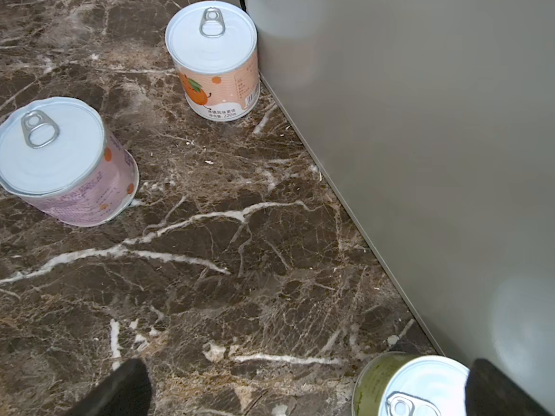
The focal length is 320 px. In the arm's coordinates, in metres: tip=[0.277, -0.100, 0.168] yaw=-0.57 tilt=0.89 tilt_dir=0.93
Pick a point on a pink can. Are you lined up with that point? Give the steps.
Pink can: pixel (58, 161)
Spot straight below the gripper: (283, 365)
Offset right in the image: about -0.161 m
Offset up in the image: about 0.121 m
Image right, in the arm's axes = (cos(yaw), sin(yaw)) = (cos(-0.57), sin(-0.57)) = (0.842, -0.540)
Image up, in the arm's axes = (-sin(yaw), cos(yaw)) = (0.540, 0.842)
Move = offset right * image right + offset up * image up = -0.161 * (0.842, -0.540) + 0.121 * (0.540, 0.842) = (-0.070, 0.189) m
New position = tip + move = (0.277, -0.100) + (-0.070, 0.189) = (0.207, 0.089) m
Length of the move = sqrt((-0.070)^2 + 0.189^2) = 0.202 m
Lined up (within 0.02 m)? 0.202 >= 0.02, so no
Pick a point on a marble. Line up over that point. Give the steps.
Marble: pixel (4, 303)
Spot straight below the gripper: (283, 365)
Offset right in the image: about -0.212 m
Offset up in the image: about 0.040 m
Image right, in the arm's axes = (cos(yaw), sin(yaw)) = (cos(-0.57), sin(-0.57)) = (0.842, -0.540)
Image up, in the arm's axes = (-sin(yaw), cos(yaw)) = (0.540, 0.842)
Move = offset right * image right + offset up * image up = -0.212 * (0.842, -0.540) + 0.040 * (0.540, 0.842) = (-0.157, 0.148) m
New position = tip + move = (0.277, -0.100) + (-0.157, 0.148) = (0.120, 0.048) m
Length of the move = sqrt((-0.157)^2 + 0.148^2) = 0.216 m
Lined up before moving (within 0.02 m)? 0.216 >= 0.02, so no
